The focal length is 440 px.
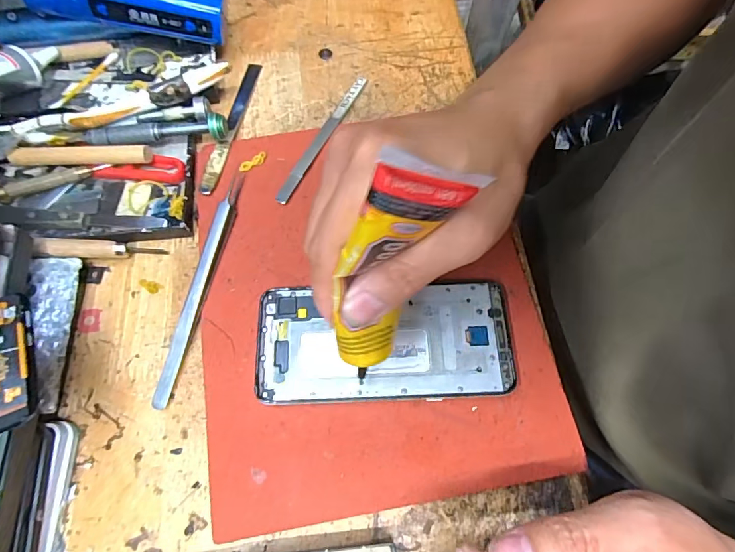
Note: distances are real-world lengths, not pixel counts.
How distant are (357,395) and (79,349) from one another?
0.172 m

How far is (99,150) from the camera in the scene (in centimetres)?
29.8

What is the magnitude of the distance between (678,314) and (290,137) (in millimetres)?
278

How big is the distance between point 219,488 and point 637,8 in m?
0.342

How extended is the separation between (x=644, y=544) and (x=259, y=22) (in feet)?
1.398

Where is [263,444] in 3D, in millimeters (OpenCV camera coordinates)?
(-58, 94, 246)

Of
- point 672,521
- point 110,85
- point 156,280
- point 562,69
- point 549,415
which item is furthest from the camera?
point 110,85

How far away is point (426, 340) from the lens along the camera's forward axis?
261mm

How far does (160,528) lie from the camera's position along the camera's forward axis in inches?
9.17

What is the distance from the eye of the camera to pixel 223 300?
0.905 feet

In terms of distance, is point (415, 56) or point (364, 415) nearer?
point (364, 415)

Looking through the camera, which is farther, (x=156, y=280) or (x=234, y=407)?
(x=156, y=280)

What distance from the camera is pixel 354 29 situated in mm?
369

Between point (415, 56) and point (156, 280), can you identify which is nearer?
point (156, 280)

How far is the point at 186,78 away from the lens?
0.299 meters

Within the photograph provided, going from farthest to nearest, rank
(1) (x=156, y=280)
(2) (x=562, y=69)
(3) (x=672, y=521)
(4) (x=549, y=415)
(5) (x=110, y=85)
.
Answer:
(5) (x=110, y=85) > (1) (x=156, y=280) > (4) (x=549, y=415) > (2) (x=562, y=69) > (3) (x=672, y=521)

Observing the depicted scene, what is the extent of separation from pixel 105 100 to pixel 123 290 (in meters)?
0.160

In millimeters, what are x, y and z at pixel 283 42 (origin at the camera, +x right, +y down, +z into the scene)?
(-69, -193, 364)

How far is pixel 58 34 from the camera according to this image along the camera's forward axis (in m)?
0.336

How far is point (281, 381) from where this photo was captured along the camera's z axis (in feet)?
0.828

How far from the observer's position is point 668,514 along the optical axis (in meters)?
0.180

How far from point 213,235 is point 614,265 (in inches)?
9.87

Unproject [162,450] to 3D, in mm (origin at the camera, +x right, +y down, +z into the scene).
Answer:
(-115, 98, 247)
